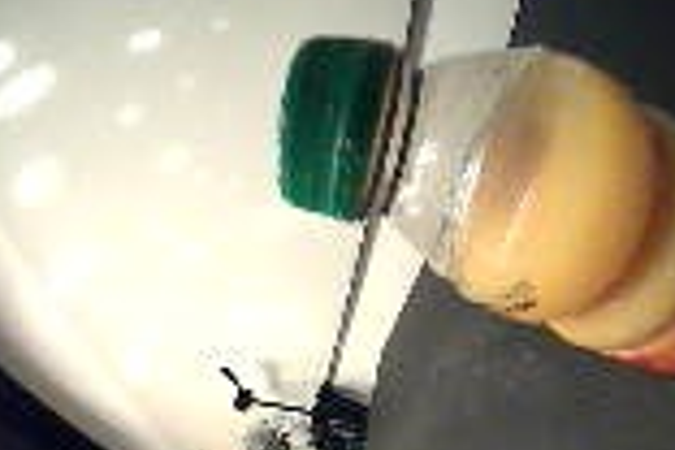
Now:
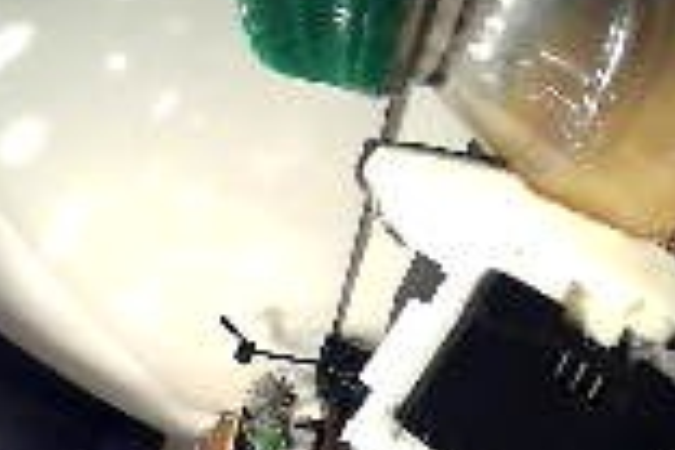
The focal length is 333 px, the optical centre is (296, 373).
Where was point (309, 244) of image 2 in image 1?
[305, 301]
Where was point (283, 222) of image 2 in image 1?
[282, 281]
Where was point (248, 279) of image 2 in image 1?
[245, 328]
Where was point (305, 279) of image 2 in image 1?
[302, 334]
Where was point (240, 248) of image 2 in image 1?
[242, 303]
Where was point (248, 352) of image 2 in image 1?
[246, 400]
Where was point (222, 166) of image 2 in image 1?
[230, 229]
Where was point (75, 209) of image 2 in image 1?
[90, 258]
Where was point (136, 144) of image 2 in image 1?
[152, 204]
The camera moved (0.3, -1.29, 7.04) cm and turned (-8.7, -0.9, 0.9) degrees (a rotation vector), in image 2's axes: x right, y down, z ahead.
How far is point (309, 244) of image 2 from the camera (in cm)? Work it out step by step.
Same point in image 1: (305, 301)
Lens distortion: small
With the camera's turn undone = (305, 301) rotated by (8.7, 0.9, -0.9) degrees = (309, 246)
Shift in y = 246 - 244 = 2 px, too small to triangulate
Depth ≈ 87.3 cm
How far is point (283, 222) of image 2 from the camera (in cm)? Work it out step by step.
Same point in image 1: (282, 281)
Lens distortion: too large to triangulate
Depth ≈ 81.7 cm
